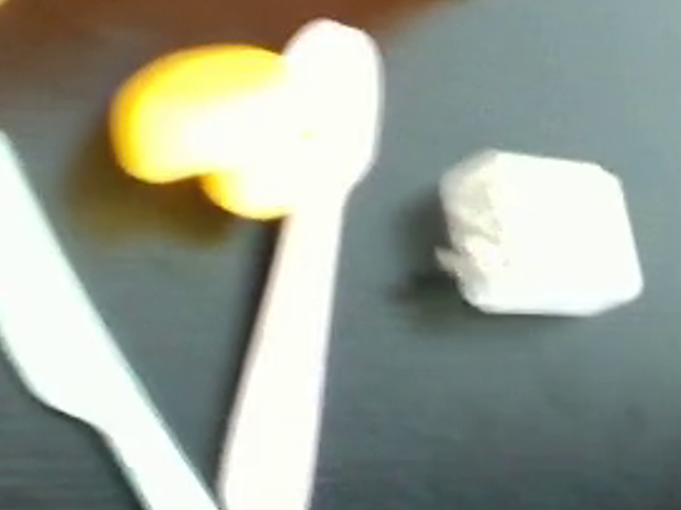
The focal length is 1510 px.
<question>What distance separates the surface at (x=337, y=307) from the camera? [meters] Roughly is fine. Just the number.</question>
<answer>0.47</answer>
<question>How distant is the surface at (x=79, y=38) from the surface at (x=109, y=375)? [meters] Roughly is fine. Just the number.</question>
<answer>0.10</answer>
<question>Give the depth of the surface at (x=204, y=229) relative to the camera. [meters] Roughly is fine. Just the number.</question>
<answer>0.45</answer>
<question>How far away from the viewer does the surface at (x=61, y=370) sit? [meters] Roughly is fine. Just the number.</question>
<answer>0.40</answer>
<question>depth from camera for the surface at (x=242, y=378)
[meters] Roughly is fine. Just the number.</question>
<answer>0.44</answer>
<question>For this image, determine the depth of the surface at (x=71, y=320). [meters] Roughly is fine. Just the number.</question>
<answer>0.40</answer>
